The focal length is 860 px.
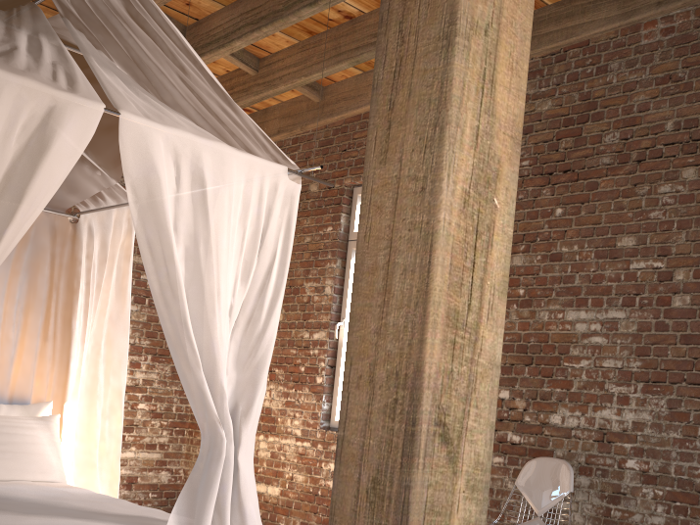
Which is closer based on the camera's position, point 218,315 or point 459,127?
point 459,127

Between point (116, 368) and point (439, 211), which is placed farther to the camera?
point (116, 368)

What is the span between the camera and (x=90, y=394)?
16.7 feet

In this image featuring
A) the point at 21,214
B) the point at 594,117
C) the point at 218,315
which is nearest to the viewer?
the point at 21,214

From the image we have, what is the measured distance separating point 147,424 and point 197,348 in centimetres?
399

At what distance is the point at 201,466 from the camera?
3.63 m

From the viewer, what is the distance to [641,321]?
4454 mm

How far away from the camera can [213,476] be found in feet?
11.7

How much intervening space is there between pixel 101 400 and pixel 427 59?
353cm

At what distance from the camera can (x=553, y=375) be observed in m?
4.80

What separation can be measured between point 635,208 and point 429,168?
2872mm

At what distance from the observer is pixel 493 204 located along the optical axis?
2169 mm

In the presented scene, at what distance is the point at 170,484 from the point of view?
7.34m

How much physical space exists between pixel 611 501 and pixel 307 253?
3.16 metres

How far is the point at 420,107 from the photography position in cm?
215

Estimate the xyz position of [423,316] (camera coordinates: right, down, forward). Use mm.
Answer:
(171, 126, 2010)

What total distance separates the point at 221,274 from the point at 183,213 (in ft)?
0.93

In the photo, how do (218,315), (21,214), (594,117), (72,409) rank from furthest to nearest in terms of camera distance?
(72,409) > (594,117) > (218,315) > (21,214)

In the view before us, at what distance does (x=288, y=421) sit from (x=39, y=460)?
1.98m

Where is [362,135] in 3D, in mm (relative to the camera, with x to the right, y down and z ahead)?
(94, -906, 6444)

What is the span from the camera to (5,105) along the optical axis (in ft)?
10.2

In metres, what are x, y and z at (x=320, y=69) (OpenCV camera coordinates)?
(-0.19, -1.24, 5.86)

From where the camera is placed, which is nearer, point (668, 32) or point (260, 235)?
point (260, 235)
